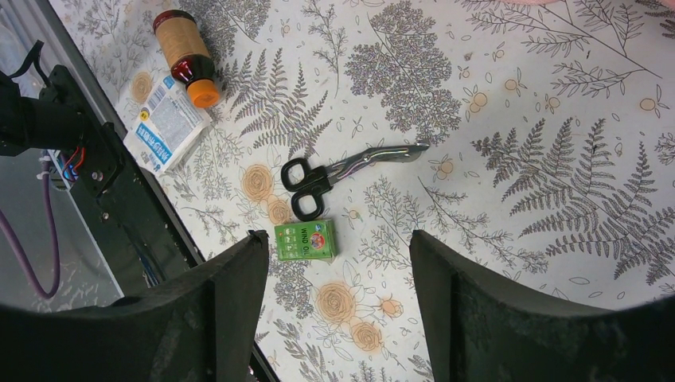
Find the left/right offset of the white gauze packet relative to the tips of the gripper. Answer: 19.4 centimeters left.
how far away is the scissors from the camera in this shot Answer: Approximately 33.0 centimeters.
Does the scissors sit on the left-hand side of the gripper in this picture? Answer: Yes.
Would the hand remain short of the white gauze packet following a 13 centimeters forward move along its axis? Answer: Yes.
